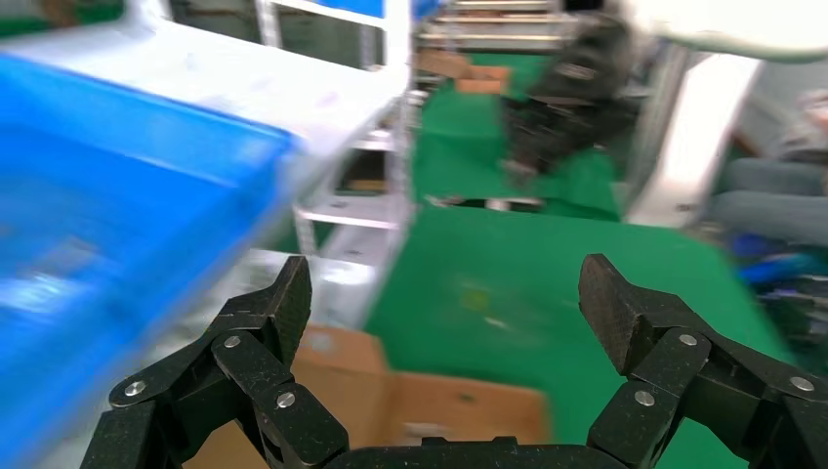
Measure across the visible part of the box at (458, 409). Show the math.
Physical span ≈ 18.2 cm
Opposite edges: (389, 409), (546, 409)
Span in the image = 546 - 389 = 157 px
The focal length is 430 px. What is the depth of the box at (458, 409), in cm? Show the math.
Distance from the camera = focal length × physical span / span in the image = 430 × 18.2 / 157 = 49.8 cm
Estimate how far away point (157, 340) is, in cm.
26.9
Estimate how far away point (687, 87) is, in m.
1.533
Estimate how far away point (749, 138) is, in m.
2.983
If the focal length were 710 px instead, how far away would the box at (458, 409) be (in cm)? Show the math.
Distance from the camera = focal length × physical span / span in the image = 710 × 18.2 / 157 = 82.3 cm
